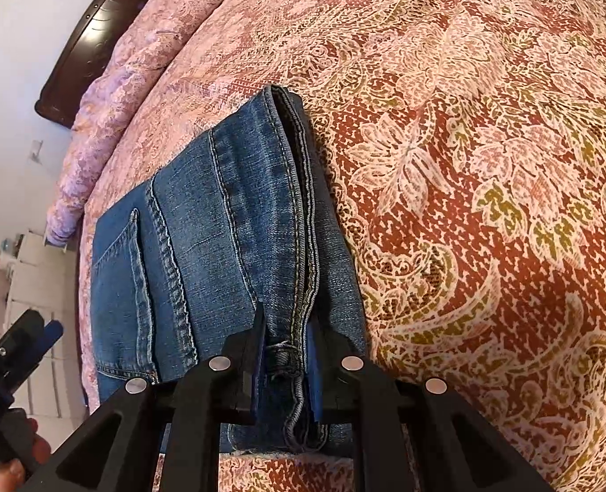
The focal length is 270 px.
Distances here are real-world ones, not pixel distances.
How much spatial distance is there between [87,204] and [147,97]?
1.242ft

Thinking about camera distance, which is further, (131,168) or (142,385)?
(131,168)

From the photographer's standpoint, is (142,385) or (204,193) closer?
(142,385)

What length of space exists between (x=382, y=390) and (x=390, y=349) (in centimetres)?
3.3

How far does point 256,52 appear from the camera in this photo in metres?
0.245

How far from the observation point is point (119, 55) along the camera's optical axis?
85.3 cm

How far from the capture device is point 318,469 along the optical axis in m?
0.092

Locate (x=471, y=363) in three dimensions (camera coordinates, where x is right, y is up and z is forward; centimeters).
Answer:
(5.9, -4.1, 7.6)

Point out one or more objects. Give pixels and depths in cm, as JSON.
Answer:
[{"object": "jeans", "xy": [207, 223], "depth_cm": 13.8}]

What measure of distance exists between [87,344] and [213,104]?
1.489 ft

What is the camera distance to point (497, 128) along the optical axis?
8.9 centimetres

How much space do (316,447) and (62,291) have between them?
200.7 centimetres

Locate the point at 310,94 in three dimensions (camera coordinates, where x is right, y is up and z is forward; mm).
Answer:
(6, 101, 163)

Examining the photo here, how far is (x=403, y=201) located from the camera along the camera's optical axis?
10.9 cm

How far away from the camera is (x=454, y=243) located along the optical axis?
9.3 centimetres

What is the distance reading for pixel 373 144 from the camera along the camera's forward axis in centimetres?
12.5

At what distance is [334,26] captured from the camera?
0.558ft

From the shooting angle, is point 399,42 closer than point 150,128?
Yes
